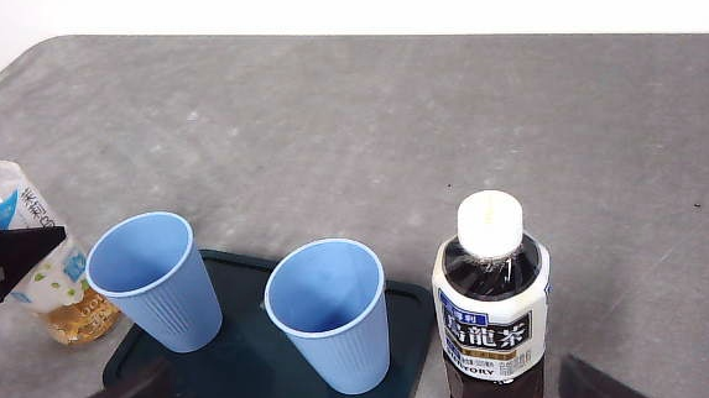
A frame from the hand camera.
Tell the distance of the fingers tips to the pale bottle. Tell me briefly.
Around 412 millimeters to the pale bottle.

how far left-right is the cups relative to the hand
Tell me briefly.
Roughly 149 millimeters left.

